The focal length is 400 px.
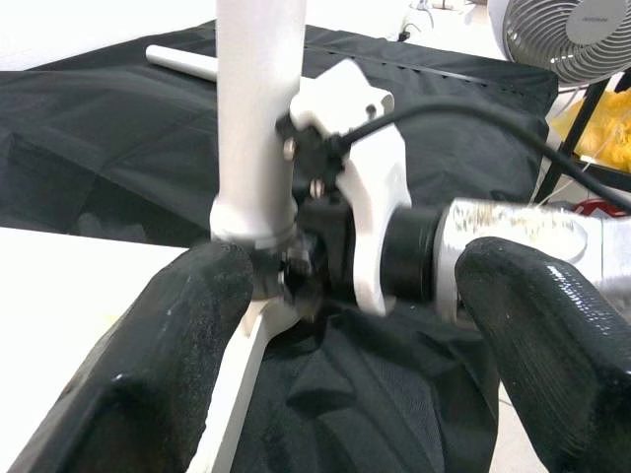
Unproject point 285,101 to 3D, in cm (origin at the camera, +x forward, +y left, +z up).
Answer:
(16.4, 1.5, 5.5)

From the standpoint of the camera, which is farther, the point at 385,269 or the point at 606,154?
the point at 606,154

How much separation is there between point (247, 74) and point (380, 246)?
89 mm

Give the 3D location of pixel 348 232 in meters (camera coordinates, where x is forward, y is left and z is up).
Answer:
(0.180, -0.012, 0.001)

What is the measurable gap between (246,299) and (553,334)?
2.42 inches

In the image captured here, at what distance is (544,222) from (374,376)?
11.1cm

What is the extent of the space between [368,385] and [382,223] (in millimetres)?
90

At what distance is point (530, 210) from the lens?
0.169 meters

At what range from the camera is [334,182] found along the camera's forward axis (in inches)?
6.63

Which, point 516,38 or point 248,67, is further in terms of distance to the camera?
point 516,38

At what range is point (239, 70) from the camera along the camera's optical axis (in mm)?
158

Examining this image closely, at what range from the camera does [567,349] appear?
6.2 cm

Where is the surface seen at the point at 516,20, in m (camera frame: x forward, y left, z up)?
(0.635, -0.312, 0.344)

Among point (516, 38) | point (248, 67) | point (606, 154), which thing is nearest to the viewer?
point (248, 67)

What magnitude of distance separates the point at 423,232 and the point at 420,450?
104mm

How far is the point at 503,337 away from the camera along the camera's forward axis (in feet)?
0.256

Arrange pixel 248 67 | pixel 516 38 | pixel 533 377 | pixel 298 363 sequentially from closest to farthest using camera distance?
1. pixel 533 377
2. pixel 248 67
3. pixel 298 363
4. pixel 516 38

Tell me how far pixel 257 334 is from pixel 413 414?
3.40 inches

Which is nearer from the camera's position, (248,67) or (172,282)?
(172,282)

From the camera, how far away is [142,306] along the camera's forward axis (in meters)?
0.065

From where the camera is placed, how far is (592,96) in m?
0.907

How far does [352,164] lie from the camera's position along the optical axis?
160mm

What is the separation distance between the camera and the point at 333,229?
7.16 inches
